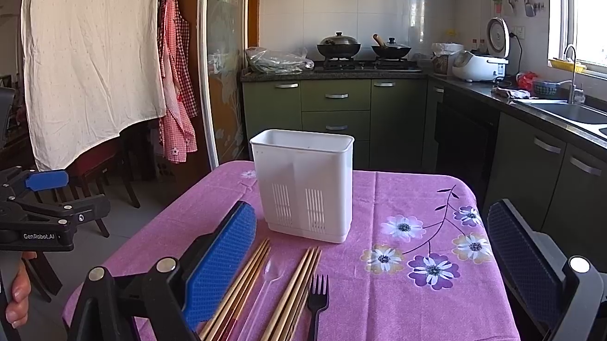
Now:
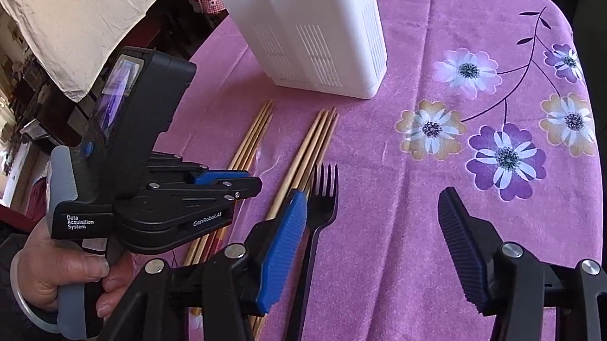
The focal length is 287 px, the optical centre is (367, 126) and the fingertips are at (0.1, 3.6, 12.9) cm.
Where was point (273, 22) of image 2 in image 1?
[290, 184]
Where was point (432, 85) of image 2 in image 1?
[381, 236]
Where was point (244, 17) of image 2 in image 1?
[268, 176]
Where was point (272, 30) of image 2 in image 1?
[287, 189]
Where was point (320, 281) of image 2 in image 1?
out of view
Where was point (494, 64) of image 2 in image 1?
[420, 222]
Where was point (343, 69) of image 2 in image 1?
[329, 221]
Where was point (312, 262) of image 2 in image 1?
[316, 331]
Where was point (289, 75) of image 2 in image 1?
[285, 222]
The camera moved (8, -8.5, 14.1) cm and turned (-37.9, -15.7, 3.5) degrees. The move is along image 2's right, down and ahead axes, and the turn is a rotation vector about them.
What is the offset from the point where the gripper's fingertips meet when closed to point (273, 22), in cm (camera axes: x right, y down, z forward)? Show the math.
Match in image 1: (290, 184)
Lens distortion: noticeable, but triangulation still works here
Corrected for the turn = (290, 184) rotated by (37.9, 15.7, -3.5) degrees = (368, -14)
Disparity in x = 368 − 273 = 95 px
Pixels from centre = 368 − 367 = 1 px
Depth = (focal length × move right − pixels from centre × move ahead) ÷ disparity = (287 × 8 − 1 × 14.1) ÷ 95 = (2296 − 14.1) ÷ 95 = 2281.9 ÷ 95 = 24.0 cm
Right of the camera ≈ -8.6 cm
Down from the camera ≈ -9.6 cm
Offset = (right, down, depth) − fingertips = (-8.6, -9.6, 24.0) − (0.1, 3.6, 12.9) = (-8.7, -13.2, 11.1) cm
Would closing now pinch that exact spot? no
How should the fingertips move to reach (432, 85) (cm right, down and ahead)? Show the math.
Match in image 1: (381, 236)
Lens distortion: too large to triangulate
Depth by eye ≈ 28.4 cm
Right of the camera ≈ 6.6 cm
Down from the camera ≈ -4.1 cm
Offset = (right, down, depth) − fingertips = (6.6, -4.1, 28.4) − (0.1, 3.6, 12.9) = (6.5, -7.7, 15.5) cm
Would closing now pinch that exact spot? no
